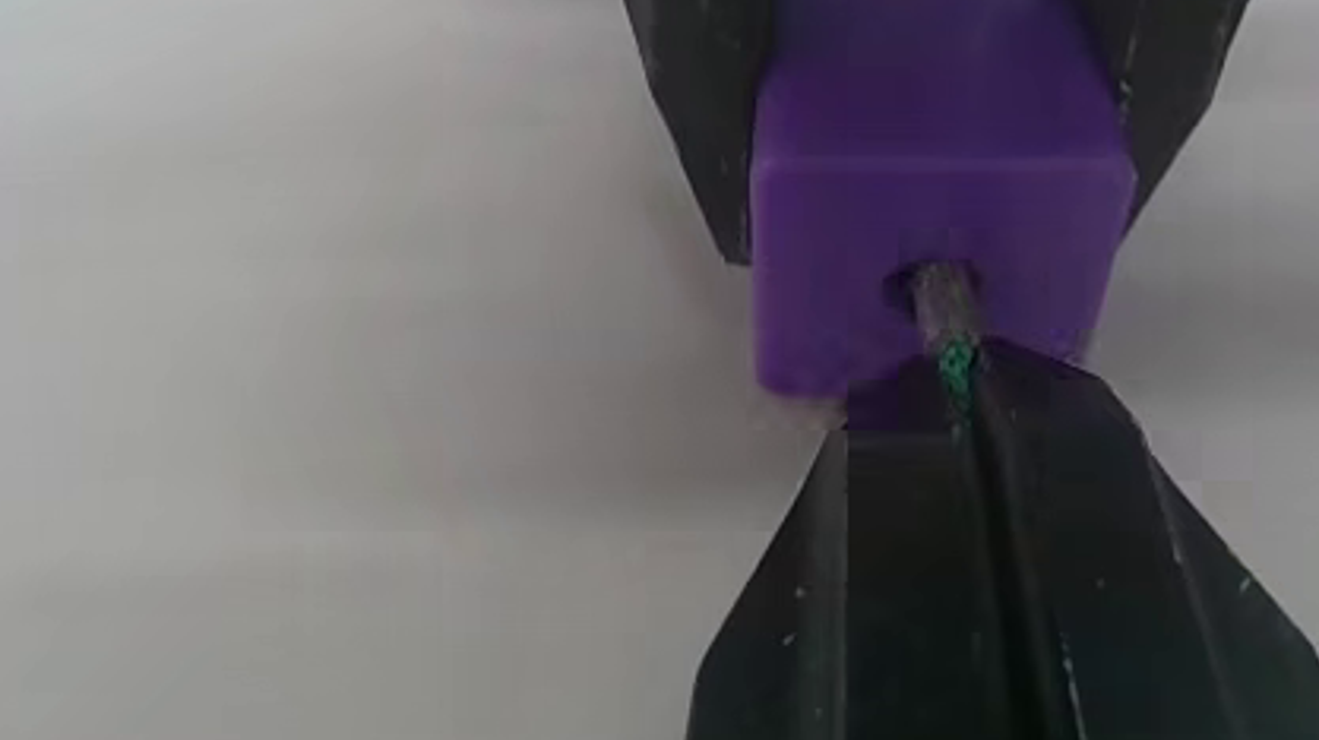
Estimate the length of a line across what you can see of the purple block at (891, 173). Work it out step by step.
Real size ≈ 2.8 cm
Edges: (754, 173), (1130, 173)
Size in the image = 1130 - 754 = 376 px
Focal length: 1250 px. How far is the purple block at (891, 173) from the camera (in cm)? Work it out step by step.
Distance = focal length * real size / size in the image = 1250 * 2.8 / 376 = 9.3 cm
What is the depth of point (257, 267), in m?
0.122
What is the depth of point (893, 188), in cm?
9.2
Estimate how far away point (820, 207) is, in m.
0.093
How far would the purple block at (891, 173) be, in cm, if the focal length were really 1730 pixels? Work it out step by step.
Distance = focal length * real size / size in the image = 1730 * 2.8 / 376 = 12.9 cm
